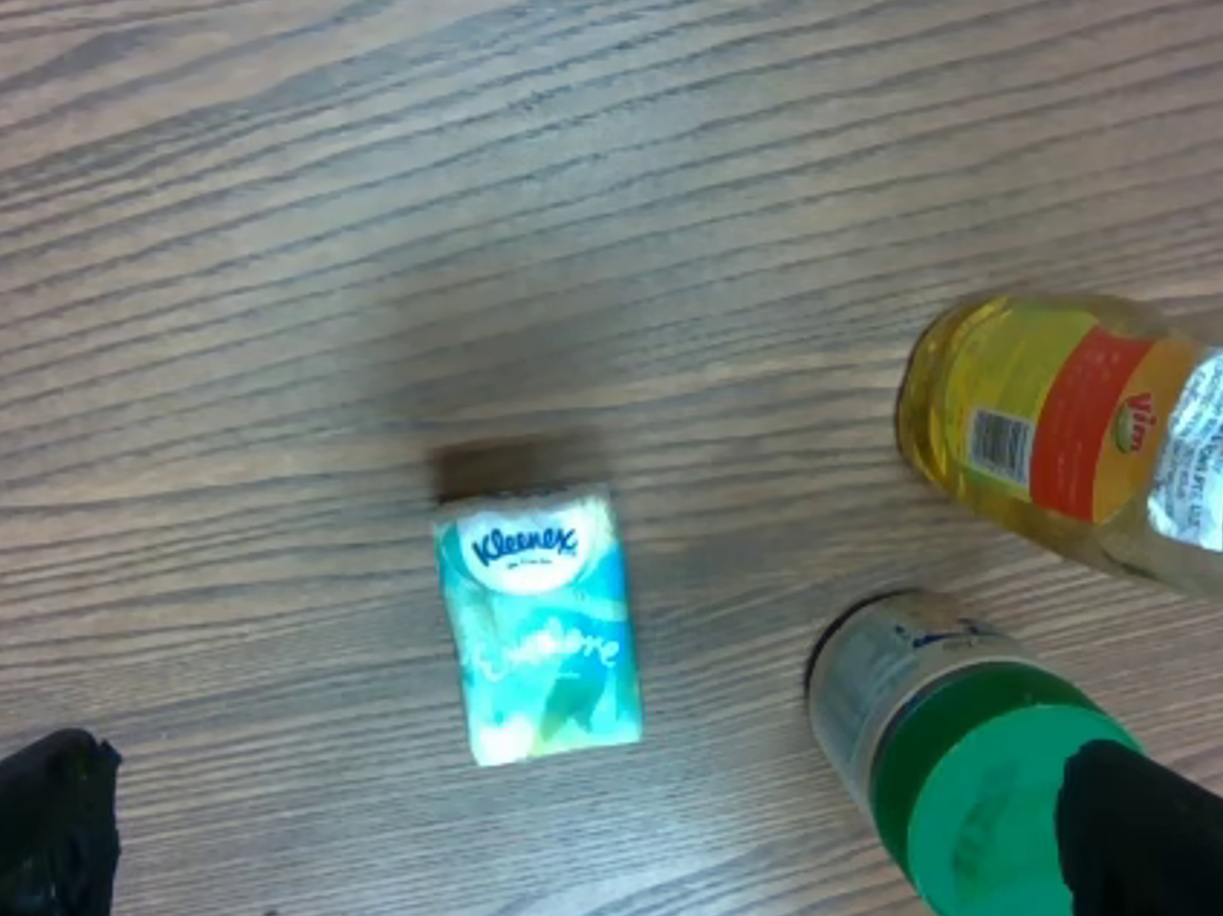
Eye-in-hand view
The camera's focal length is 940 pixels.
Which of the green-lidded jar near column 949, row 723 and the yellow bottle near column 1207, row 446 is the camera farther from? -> The green-lidded jar
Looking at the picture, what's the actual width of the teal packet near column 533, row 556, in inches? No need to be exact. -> 2 in
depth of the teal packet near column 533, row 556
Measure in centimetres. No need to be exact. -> 26 cm
